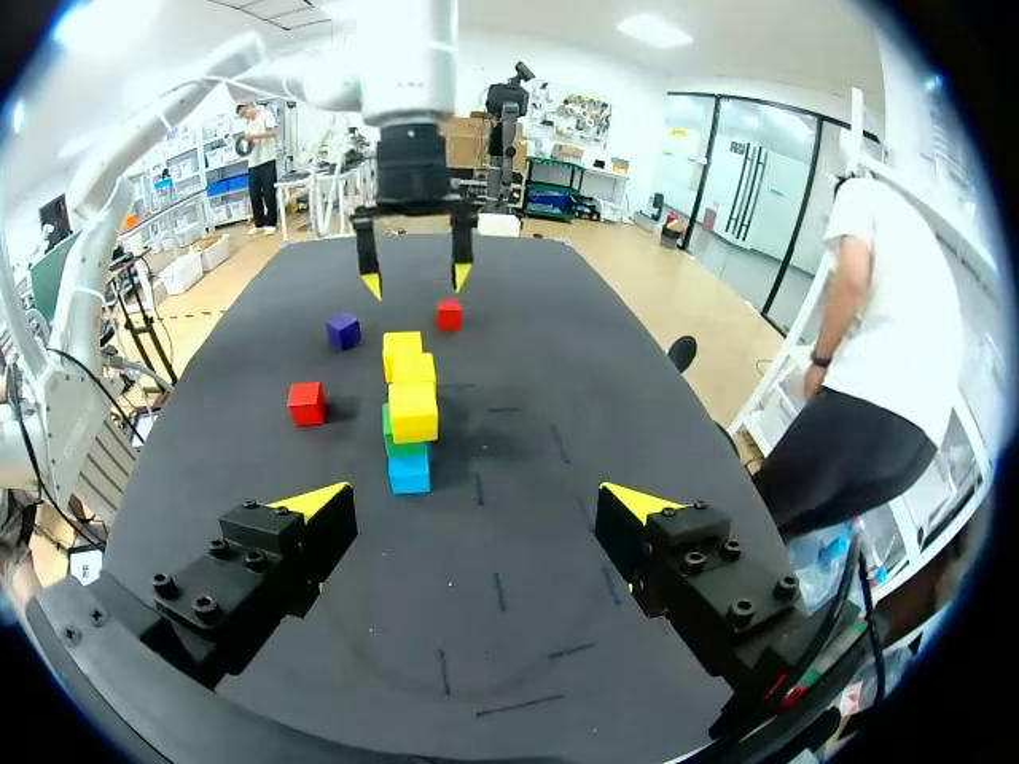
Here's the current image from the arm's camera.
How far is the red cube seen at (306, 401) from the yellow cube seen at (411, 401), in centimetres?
13.3 centimetres
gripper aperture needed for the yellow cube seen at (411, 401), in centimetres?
2.9 centimetres
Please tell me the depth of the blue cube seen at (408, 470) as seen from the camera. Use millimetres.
240 millimetres
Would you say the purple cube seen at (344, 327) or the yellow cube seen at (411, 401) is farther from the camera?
the purple cube
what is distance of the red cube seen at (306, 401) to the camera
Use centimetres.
27.5 centimetres
